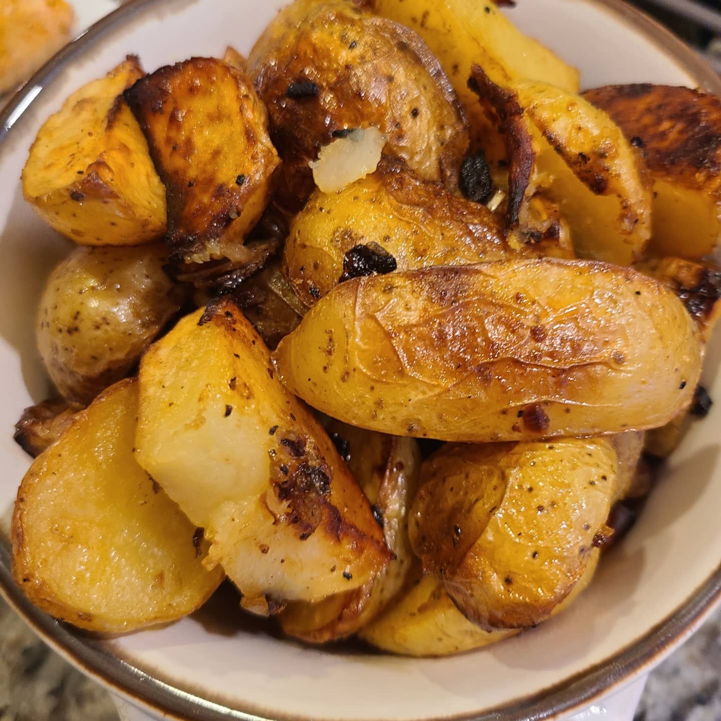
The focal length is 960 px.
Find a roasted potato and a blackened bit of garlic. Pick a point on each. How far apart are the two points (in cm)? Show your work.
Roasted potato: pixel (496, 351), depth ≈ 15.9 cm
Blackened bit of garlic: pixel (367, 262), depth ≈ 17.4 cm
Offset in the image plane ≈ 2.7 cm
Depth offset = 17.4 − 15.9 = 1.5 cm
Straight-line distance = √(offset in the image plane² + depth offset²) = √(2.7² + 1.5²) = 3.1 cm
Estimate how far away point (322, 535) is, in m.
0.167
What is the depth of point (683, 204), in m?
0.192
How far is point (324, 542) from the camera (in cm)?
16.7
